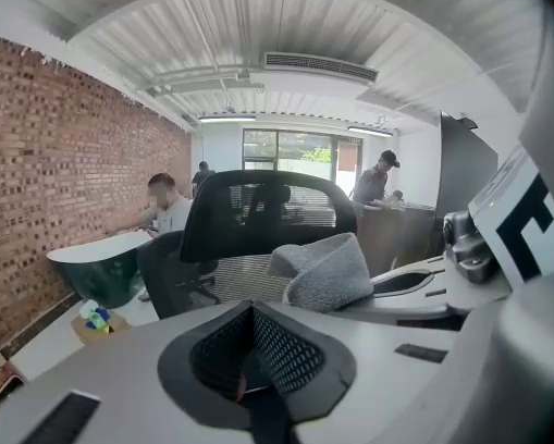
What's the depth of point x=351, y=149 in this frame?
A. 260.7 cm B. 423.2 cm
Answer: B
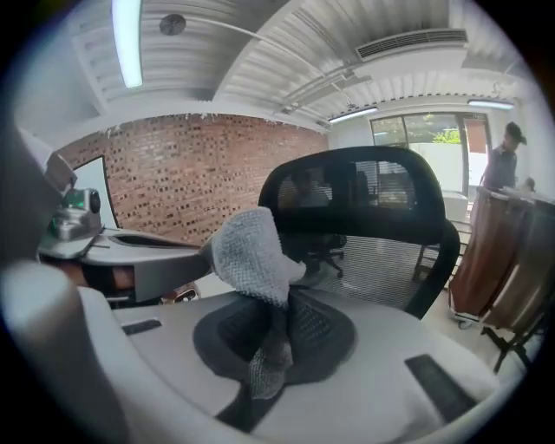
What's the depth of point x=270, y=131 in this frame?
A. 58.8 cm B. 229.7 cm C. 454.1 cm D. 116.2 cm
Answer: B
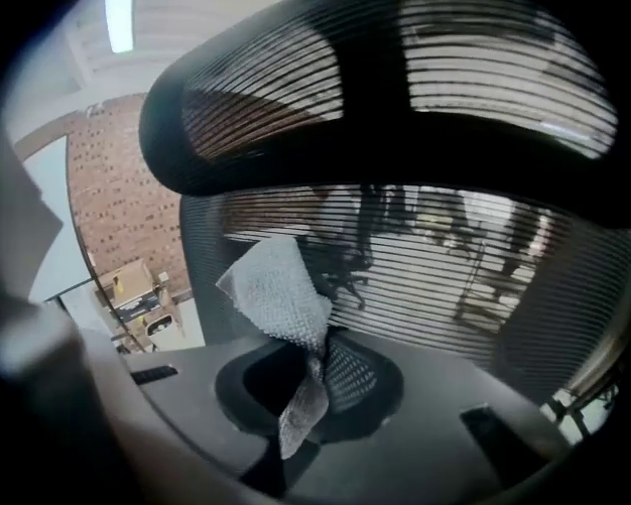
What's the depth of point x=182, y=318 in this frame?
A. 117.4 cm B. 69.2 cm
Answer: A
